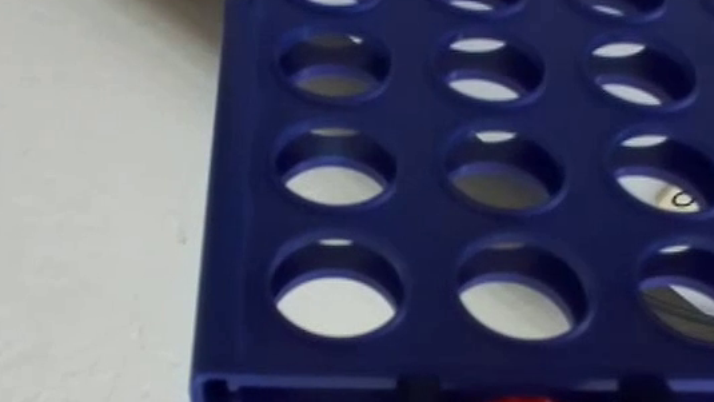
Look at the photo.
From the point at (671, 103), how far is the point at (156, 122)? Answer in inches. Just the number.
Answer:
7.8
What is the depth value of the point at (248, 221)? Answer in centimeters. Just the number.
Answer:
18.9
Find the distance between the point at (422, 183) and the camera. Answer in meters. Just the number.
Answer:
0.198
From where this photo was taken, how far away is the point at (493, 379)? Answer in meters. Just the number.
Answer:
0.167
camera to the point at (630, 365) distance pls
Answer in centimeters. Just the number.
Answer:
17.0
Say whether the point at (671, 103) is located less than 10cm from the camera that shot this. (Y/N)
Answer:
N.
